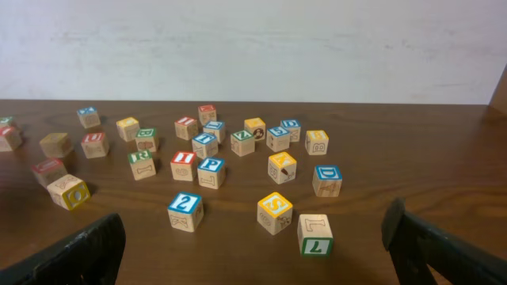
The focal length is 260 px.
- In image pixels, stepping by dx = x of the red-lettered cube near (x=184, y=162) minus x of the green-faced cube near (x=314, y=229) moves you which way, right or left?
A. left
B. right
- A
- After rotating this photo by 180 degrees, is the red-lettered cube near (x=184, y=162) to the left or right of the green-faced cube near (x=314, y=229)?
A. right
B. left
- A
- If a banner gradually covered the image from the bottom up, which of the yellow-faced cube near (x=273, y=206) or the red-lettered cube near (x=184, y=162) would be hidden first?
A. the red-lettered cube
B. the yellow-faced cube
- B
